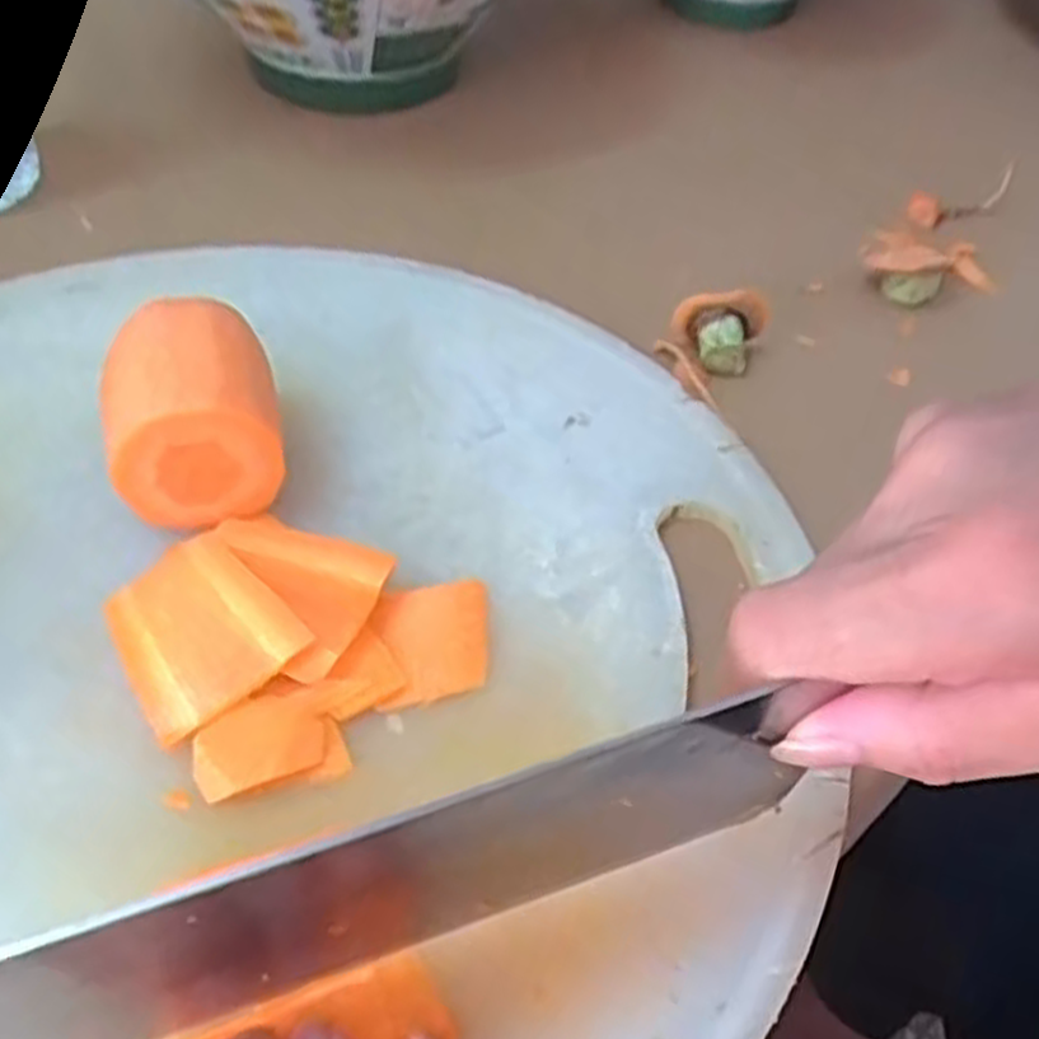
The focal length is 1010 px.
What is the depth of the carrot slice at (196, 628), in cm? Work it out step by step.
Edges: (145, 718), (287, 606)
Actual size ≈ 4.7 cm
Size in the image = √((287 − 145)² + (718 − 606)²) = 181 px
Depth = focal length × actual size ÷ size in the image = 1010 × 4.7 ÷ 181 = 26.2 cm
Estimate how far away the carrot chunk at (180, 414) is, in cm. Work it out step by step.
Edges: (192, 298), (192, 530)
Actual size ≈ 6.8 cm
Size in the image = 530 − 298 = 232 px
Depth = focal length × actual size ÷ size in the image = 1010 × 6.8 ÷ 232 = 29.6 cm
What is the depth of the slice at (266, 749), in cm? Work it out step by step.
Edges: (192, 765), (323, 720)
Actual size ≈ 3.4 cm
Size in the image = √((323 − 192)² + (765 − 720)²) = 139 px
Depth = focal length × actual size ÷ size in the image = 1010 × 3.4 ÷ 139 = 24.7 cm
